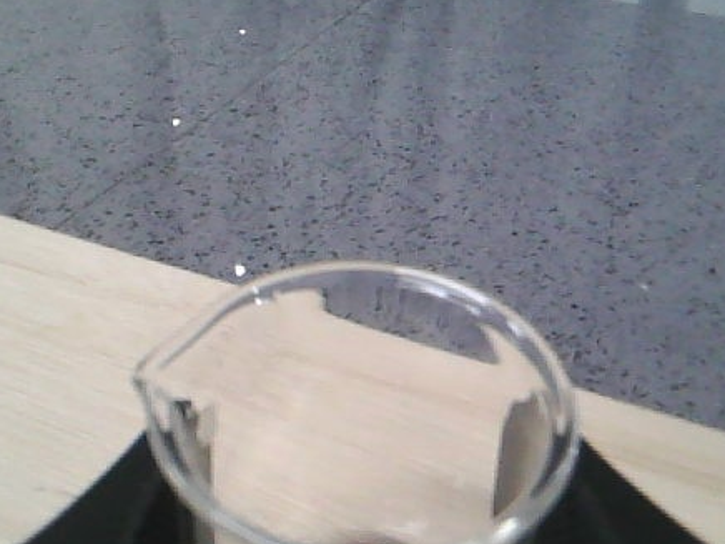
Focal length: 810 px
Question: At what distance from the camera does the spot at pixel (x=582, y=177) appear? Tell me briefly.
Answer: 0.294 metres.

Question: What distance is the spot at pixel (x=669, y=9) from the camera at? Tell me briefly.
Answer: Depth: 0.442 metres.

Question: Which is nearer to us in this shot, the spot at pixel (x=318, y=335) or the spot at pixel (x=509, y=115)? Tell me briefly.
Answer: Pretty sure it's the spot at pixel (x=318, y=335).

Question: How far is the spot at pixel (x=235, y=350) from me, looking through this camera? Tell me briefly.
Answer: It's 0.107 metres away.

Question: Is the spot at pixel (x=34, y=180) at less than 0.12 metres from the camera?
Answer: No.

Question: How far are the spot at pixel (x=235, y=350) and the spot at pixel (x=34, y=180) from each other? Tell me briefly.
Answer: Looks like 0.206 metres.

